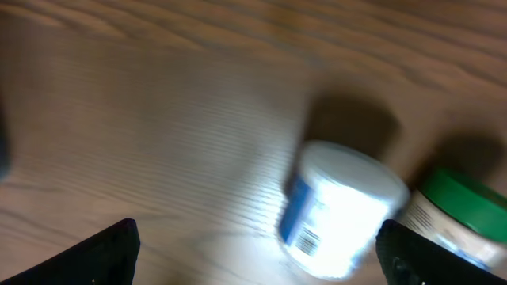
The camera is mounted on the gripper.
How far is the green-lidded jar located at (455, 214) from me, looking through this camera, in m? 0.183
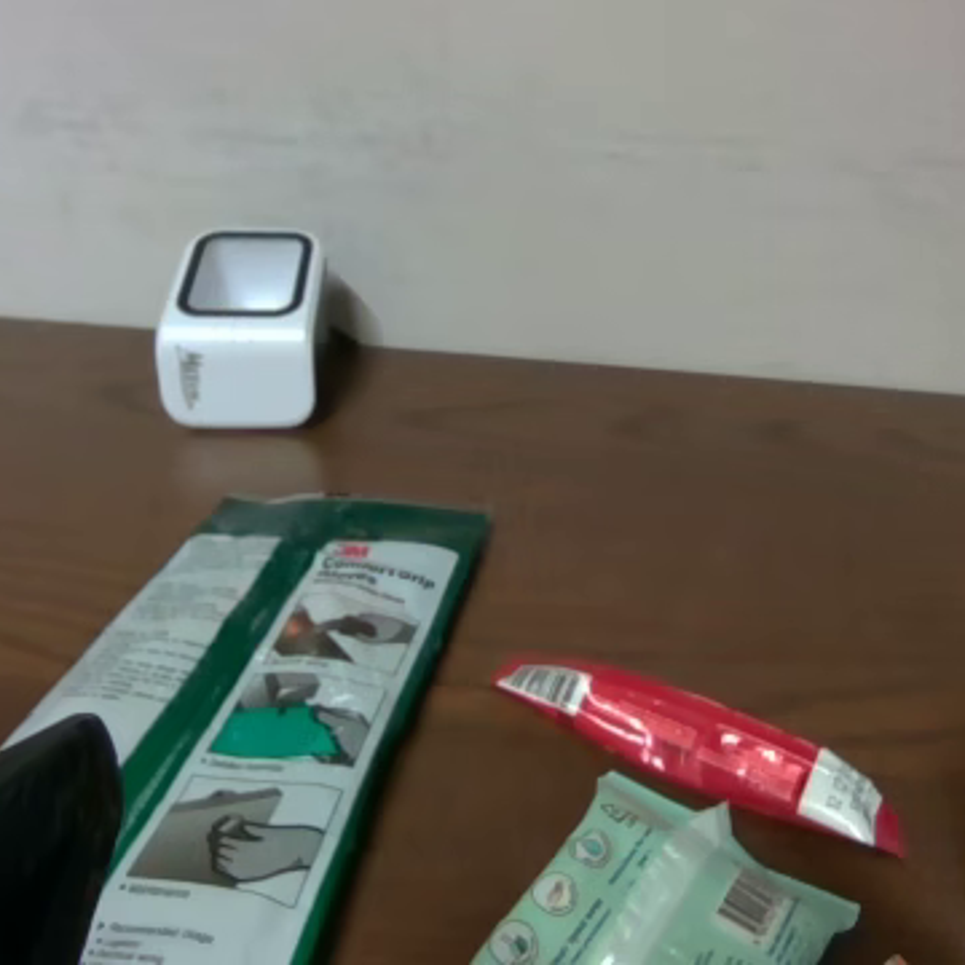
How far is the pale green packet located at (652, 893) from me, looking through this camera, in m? 0.235
